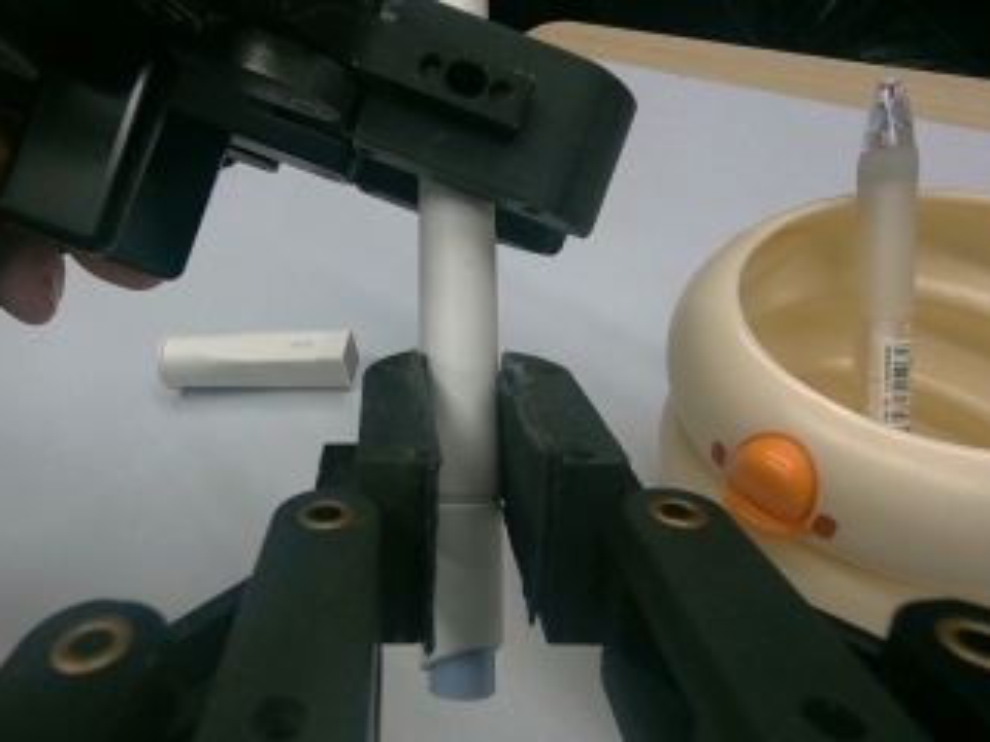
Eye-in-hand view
the white cap width (real) - 0.023 m
the white cap end-to-end length - 0.090 m
d(the cream holder at (x=923, y=465), the white cap at (x=258, y=360)) - 0.234 m
the white cap distance from lens - 0.291 m
lens-to-cream holder distance - 0.112 m
